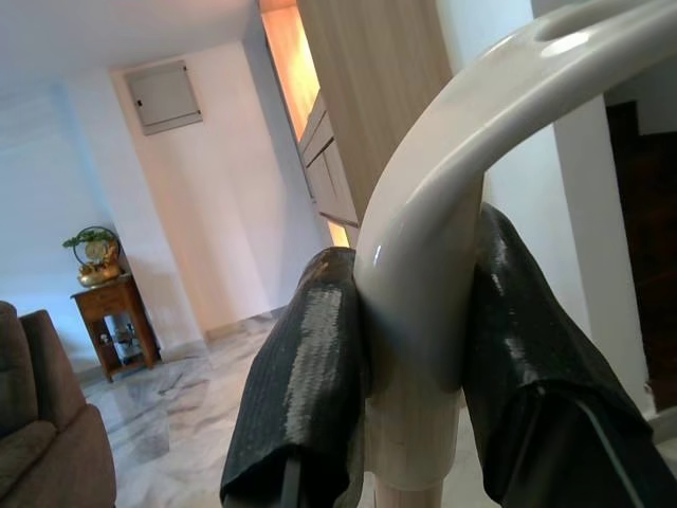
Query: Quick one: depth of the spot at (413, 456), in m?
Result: about 0.095 m
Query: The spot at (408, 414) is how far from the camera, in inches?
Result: about 3.4 in
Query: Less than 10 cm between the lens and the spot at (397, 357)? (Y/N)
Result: Y
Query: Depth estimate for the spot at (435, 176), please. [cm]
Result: about 6.0 cm
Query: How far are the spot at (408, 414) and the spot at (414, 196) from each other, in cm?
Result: about 4.7 cm
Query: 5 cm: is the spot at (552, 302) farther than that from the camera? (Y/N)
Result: Y
